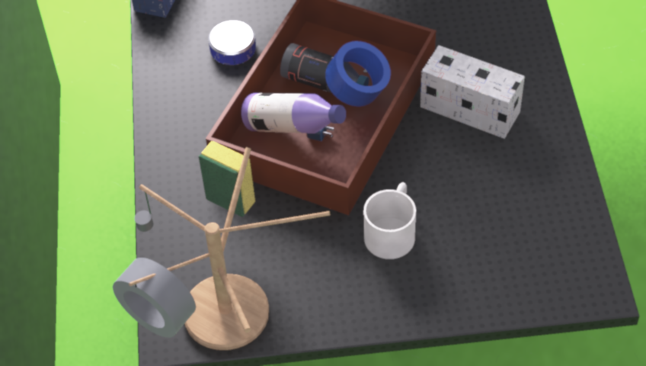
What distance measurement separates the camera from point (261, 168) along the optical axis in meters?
2.219

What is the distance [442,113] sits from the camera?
91.77 inches

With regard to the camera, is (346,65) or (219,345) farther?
(346,65)

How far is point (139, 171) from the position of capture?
89.82 inches

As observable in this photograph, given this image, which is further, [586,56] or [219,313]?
[586,56]

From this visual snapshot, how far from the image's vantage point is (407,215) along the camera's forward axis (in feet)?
7.115

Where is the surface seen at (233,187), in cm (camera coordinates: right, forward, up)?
(-13.8, 205.9, -0.8)

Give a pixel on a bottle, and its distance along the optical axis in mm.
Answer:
(313,67), 2333 mm

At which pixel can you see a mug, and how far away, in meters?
(389, 223), 2.193 meters

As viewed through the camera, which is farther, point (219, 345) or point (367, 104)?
point (367, 104)

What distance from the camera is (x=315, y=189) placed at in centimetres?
219.6

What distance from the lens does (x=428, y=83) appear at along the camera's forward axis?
2289mm

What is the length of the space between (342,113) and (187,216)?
37.9 centimetres

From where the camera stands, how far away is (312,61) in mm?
2336

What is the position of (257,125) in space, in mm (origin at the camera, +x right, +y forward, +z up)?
(-111, 2274, 98)

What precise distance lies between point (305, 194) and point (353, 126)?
177 millimetres

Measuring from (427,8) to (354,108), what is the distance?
0.923ft

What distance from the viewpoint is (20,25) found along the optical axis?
109.95 inches

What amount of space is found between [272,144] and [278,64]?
7.31 inches
